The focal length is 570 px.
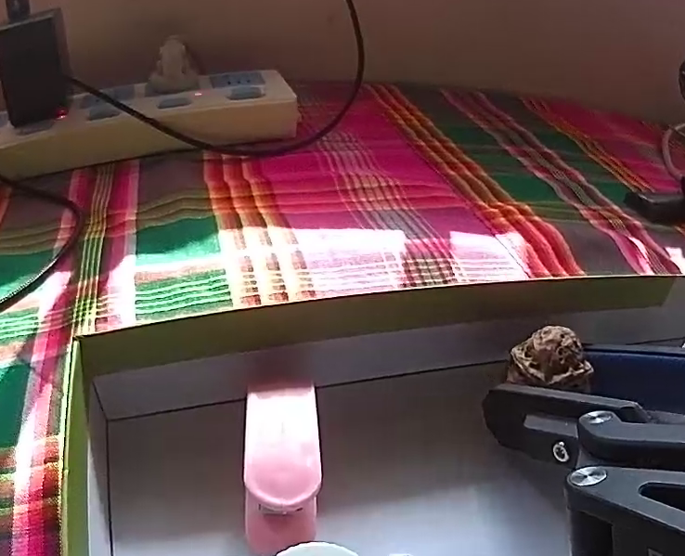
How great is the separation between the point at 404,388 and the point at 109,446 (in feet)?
0.30

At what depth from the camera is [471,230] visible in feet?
0.87

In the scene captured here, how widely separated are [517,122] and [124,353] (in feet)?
1.20

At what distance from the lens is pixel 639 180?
0.37 m

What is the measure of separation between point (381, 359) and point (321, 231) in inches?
3.50

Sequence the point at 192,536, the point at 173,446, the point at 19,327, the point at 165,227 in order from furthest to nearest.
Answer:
the point at 165,227 > the point at 19,327 > the point at 173,446 > the point at 192,536

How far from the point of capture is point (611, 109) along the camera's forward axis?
1.684 ft

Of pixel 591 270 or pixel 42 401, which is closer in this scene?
pixel 42 401

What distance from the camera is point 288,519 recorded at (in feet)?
0.40

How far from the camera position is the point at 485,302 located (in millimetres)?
172

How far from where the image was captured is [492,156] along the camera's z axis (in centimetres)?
35.1

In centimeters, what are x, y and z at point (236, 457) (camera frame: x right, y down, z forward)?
(-2.9, 4.9, 15.0)

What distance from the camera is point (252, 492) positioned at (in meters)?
0.12

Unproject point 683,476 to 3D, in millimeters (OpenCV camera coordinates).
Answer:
(58, 29, 79)

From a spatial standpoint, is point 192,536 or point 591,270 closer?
point 192,536

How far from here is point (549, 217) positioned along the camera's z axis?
288 mm

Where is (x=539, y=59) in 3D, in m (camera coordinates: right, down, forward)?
(0.175, -0.207, 0.475)

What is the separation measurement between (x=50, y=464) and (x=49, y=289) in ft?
0.30

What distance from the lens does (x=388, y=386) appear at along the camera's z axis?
175 mm

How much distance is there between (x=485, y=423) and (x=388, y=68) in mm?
367

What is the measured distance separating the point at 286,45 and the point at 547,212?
24.7cm

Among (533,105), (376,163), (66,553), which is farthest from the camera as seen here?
(533,105)

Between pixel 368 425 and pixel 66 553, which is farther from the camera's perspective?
pixel 368 425
